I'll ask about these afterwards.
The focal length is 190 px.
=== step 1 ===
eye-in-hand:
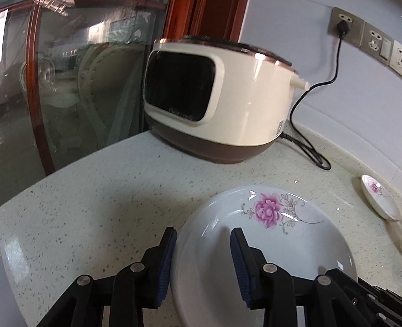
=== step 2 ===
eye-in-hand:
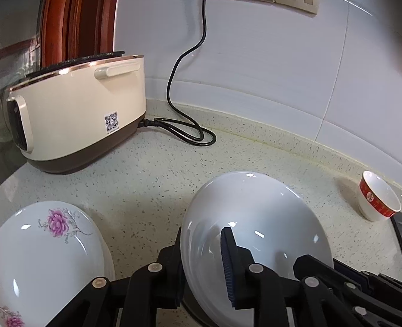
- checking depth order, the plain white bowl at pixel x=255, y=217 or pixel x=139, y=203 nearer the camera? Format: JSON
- {"estimate": "plain white bowl at pixel x=255, y=217"}
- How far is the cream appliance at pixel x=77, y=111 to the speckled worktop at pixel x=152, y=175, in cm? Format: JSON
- {"estimate_cm": 14}
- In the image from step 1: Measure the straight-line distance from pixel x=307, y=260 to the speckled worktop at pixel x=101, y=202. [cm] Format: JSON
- {"estimate_cm": 21}
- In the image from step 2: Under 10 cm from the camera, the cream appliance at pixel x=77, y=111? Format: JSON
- {"estimate": false}
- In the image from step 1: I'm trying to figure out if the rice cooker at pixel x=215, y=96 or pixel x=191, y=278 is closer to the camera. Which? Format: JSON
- {"estimate": "pixel x=191, y=278"}
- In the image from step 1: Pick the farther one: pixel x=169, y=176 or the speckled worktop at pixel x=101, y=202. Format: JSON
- {"estimate": "pixel x=169, y=176"}
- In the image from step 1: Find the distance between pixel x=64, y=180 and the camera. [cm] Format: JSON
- {"estimate_cm": 18}
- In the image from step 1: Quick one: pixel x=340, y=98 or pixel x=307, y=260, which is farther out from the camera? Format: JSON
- {"estimate": "pixel x=340, y=98"}
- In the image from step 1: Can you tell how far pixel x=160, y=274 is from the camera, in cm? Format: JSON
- {"estimate_cm": 7}
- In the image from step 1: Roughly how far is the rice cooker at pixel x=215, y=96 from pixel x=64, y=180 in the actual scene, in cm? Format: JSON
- {"estimate_cm": 20}
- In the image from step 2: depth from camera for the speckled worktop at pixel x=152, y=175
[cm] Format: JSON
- {"estimate_cm": 26}
